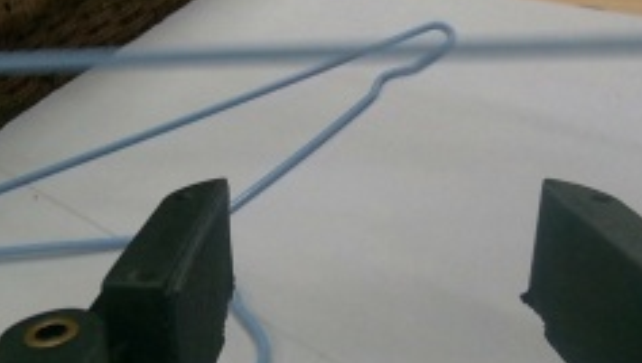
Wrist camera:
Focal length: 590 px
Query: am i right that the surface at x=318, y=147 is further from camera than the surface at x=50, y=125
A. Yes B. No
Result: B
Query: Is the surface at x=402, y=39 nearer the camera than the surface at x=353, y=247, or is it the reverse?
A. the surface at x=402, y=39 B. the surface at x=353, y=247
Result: B
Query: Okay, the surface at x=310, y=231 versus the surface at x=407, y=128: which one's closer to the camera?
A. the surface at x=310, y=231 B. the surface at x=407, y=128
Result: A
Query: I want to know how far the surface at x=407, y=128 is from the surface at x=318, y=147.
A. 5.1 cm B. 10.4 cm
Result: A
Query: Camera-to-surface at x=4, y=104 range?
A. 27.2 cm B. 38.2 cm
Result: B
